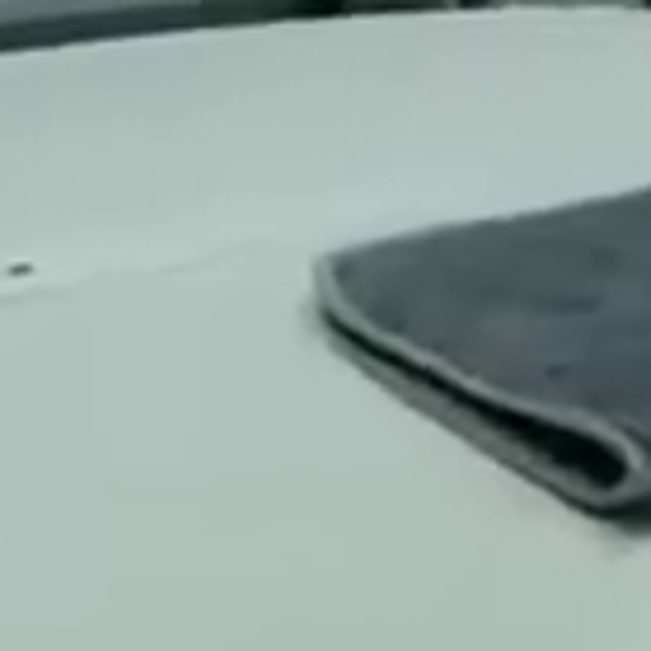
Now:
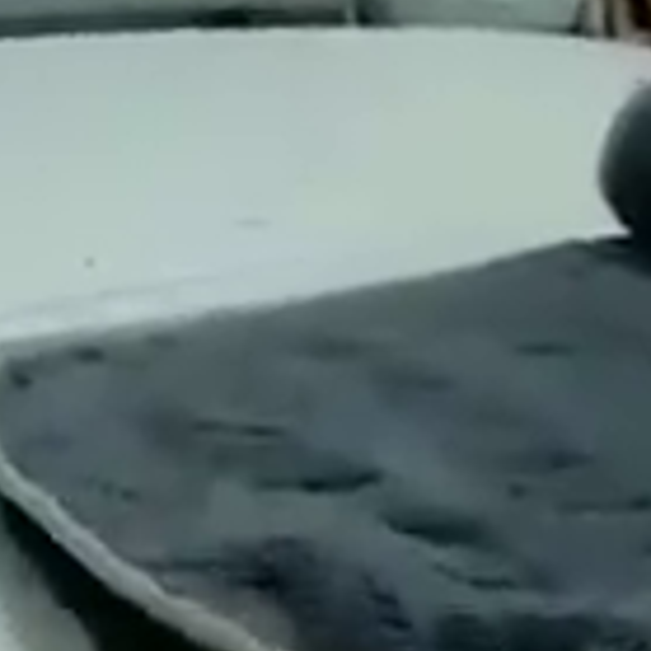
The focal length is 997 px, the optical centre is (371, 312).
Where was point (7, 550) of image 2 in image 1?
[387, 360]
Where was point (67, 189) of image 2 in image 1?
[297, 152]
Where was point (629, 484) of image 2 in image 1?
out of view
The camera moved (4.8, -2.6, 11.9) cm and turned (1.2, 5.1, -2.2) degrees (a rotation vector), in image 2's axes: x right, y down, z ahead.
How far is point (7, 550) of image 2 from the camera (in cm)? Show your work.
Match in image 1: (387, 360)
Lens distortion: too large to triangulate
Estimated depth ≈ 18.0 cm
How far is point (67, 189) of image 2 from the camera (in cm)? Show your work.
Match in image 1: (297, 152)
Lens distortion: too large to triangulate
Estimated depth ≈ 42.5 cm
